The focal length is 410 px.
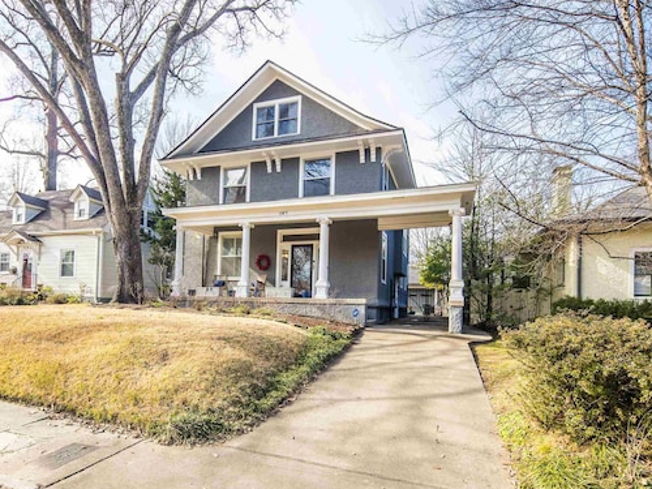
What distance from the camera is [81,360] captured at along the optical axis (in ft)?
18.5

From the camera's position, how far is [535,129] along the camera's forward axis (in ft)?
19.1

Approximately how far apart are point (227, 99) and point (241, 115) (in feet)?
2.64

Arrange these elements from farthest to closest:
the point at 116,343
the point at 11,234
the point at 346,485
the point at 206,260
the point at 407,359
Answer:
1. the point at 11,234
2. the point at 206,260
3. the point at 407,359
4. the point at 116,343
5. the point at 346,485

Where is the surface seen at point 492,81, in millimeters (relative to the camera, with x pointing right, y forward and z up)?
(2174, 5705, 2148)

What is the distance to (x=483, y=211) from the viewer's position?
17.0 meters

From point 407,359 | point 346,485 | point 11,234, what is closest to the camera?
point 346,485

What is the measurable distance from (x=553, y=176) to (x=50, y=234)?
22882 mm

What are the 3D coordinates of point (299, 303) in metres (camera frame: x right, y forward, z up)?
(-0.80, 11.97, -1.71)

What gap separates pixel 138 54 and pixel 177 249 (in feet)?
24.7

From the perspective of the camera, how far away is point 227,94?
16159 millimetres

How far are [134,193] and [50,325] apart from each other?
803 centimetres

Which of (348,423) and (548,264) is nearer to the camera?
(348,423)

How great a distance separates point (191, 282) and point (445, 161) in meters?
11.1

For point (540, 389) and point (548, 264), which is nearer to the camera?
point (540, 389)

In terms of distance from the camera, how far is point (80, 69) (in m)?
13.0

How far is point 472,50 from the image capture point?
551 cm

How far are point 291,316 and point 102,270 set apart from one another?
1308 centimetres

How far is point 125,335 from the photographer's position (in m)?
6.54

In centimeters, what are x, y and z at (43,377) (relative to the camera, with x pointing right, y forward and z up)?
(-386, 535, -182)

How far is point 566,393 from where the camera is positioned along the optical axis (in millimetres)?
3872

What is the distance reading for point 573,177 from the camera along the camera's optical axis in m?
6.21

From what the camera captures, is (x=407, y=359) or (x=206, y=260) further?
(x=206, y=260)
